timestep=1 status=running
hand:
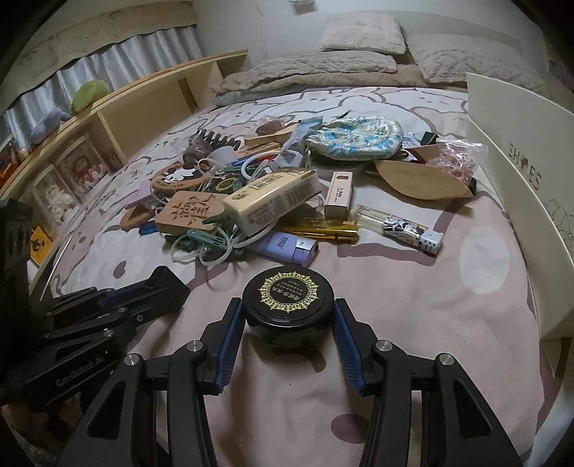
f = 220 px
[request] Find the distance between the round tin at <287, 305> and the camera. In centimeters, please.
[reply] 10.5 centimetres
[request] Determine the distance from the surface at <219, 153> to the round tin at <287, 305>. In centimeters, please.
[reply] 26.2 centimetres
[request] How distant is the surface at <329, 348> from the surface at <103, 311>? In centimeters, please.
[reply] 16.3 centimetres
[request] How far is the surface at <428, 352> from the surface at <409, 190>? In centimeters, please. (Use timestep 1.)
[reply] 13.8 centimetres
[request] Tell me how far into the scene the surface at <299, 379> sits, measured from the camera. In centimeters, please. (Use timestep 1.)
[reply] 10.2 centimetres
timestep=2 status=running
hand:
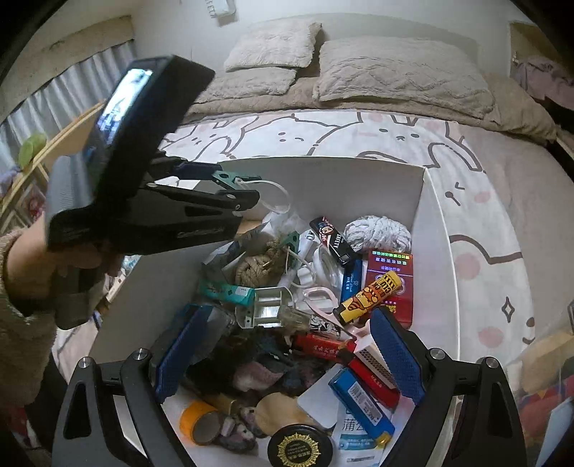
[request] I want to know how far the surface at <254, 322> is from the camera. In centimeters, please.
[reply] 22.0 centimetres
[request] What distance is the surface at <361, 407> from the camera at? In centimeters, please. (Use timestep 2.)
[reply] 13.2 centimetres
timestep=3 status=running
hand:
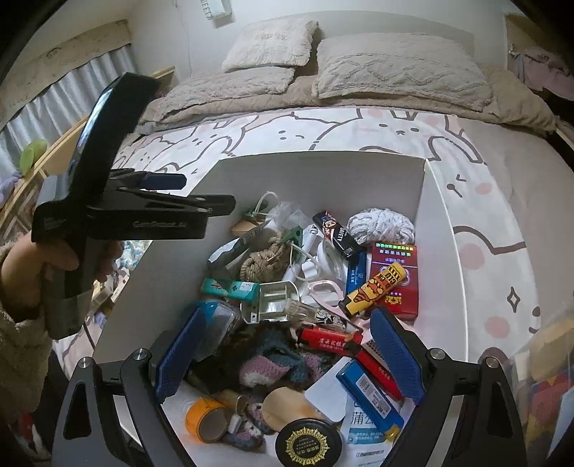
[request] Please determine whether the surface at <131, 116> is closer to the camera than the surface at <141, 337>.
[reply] yes
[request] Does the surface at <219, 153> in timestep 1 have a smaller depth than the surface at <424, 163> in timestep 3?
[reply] no
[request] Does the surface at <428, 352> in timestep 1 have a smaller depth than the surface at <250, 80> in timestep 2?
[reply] yes
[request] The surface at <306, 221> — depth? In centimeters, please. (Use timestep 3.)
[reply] 29.1 centimetres
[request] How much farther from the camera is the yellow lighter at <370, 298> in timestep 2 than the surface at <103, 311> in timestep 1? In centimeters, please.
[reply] 8.2 centimetres
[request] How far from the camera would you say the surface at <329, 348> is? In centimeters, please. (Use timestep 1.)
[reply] 11.1 centimetres
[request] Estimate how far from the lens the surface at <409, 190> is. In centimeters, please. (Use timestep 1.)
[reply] 17.2 centimetres
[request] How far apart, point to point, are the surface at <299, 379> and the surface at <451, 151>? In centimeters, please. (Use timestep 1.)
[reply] 23.3 centimetres
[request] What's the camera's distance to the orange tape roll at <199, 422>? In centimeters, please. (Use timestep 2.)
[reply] 12.7 centimetres
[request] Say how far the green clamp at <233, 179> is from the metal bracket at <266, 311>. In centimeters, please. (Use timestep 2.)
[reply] 14.2 centimetres
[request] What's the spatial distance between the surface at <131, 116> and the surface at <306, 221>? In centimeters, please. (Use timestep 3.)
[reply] 23.8 centimetres
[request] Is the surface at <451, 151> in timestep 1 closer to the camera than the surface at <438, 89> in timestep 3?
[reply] yes
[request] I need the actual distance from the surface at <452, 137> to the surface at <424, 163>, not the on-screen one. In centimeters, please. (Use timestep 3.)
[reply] 37.9 centimetres
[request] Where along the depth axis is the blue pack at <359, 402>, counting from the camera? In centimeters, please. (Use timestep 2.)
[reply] 13.4 centimetres
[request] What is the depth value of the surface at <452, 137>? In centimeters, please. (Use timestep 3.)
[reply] 39.0 centimetres
